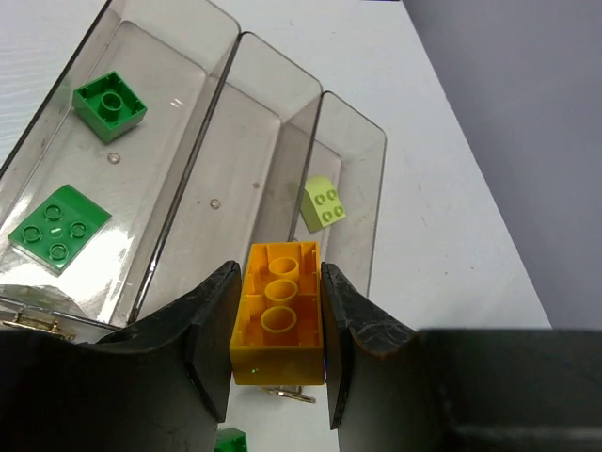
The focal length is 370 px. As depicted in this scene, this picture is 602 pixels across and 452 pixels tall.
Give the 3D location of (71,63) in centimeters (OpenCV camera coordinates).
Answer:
(-11.9, -8.9, 19.5)

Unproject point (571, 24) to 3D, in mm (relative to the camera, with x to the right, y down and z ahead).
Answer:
(358, -265, 472)

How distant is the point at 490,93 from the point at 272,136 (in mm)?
410

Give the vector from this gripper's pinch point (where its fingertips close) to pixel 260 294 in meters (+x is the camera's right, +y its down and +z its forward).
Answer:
(-0.008, 0.009, 0.001)

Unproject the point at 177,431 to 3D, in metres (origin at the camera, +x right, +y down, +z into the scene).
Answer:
(-0.023, 0.040, 0.073)

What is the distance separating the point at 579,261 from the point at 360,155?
44.1 cm

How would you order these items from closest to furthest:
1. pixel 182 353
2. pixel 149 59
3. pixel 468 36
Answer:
1. pixel 182 353
2. pixel 149 59
3. pixel 468 36

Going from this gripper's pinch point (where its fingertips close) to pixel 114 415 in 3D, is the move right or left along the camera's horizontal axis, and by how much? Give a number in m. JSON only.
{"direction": "left", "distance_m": 0.020}

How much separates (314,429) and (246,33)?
31.2 cm

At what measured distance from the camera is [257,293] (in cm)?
15.2

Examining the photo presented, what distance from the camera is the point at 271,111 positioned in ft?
1.14

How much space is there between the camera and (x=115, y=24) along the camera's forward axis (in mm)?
272

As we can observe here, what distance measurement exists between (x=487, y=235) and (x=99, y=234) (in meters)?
0.49

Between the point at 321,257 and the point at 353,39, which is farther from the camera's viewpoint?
the point at 353,39

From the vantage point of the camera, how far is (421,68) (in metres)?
0.53

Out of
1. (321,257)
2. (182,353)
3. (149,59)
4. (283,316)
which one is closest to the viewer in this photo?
(182,353)

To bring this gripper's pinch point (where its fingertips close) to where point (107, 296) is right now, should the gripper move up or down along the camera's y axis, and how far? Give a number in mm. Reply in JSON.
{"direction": "down", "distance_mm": 26}

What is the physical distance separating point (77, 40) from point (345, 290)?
27.2 cm

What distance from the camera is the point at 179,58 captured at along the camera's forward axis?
0.995ft

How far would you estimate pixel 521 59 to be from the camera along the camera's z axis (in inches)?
20.51

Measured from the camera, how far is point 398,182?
43.6 centimetres

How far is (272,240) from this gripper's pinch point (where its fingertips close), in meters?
0.12

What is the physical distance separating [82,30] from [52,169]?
0.360 ft

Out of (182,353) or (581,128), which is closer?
(182,353)

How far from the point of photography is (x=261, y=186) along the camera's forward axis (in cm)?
32.2

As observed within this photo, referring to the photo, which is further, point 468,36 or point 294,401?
point 468,36

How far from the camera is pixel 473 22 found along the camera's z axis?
0.55 meters
